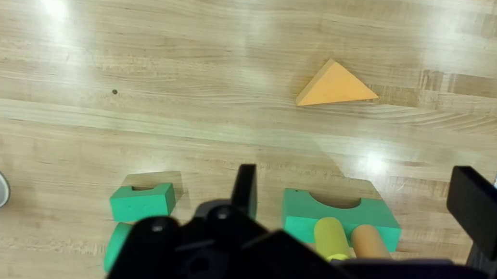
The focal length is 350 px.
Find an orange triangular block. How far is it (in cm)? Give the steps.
Location: (334, 87)
Edges: (333, 60), (337, 102)
Size in pixels = √((337 - 333)² + (102 - 60)²) = 42 px
Physical size ≈ 5.1 cm
Depth = focal length × physical size / size in pixels = 350 × 5.1 / 42 = 42.5 cm
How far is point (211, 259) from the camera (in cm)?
11.3
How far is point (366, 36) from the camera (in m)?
0.458
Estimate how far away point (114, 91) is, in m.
0.466
